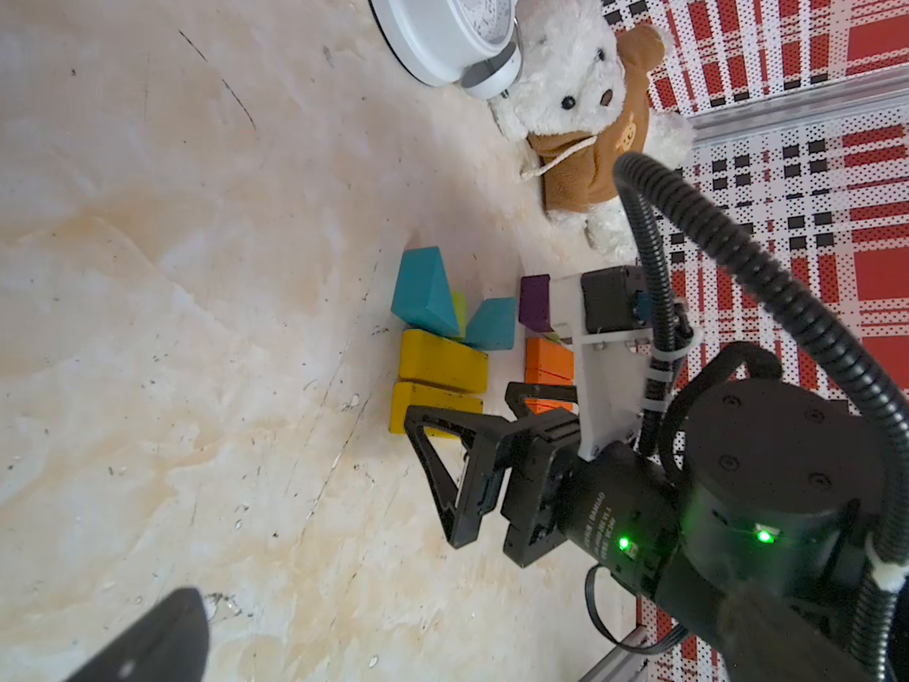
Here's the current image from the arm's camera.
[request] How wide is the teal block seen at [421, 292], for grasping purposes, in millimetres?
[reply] 38 mm or so.
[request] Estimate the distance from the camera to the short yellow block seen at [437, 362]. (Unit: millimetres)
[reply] 357 mm from the camera.
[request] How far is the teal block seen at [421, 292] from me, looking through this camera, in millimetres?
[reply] Somewhere near 335 mm.
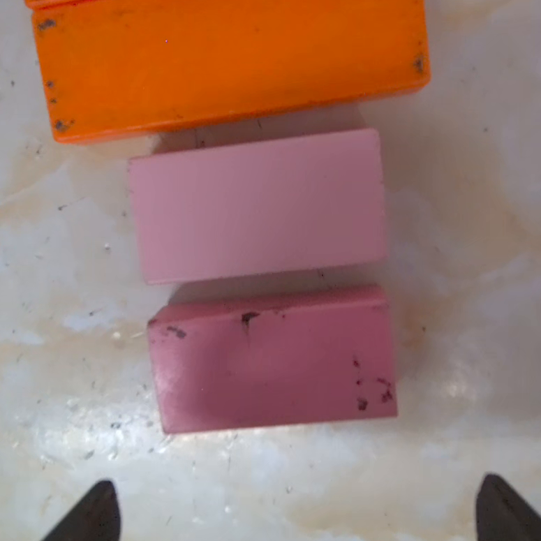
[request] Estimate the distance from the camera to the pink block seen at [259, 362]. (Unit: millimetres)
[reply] 117 mm from the camera.
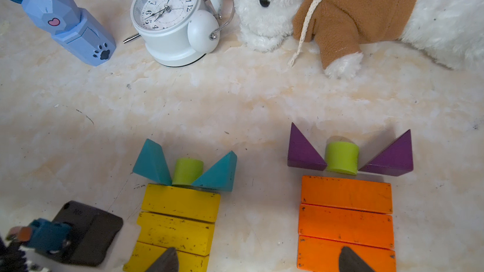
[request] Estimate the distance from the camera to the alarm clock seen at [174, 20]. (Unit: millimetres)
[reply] 272 mm from the camera.
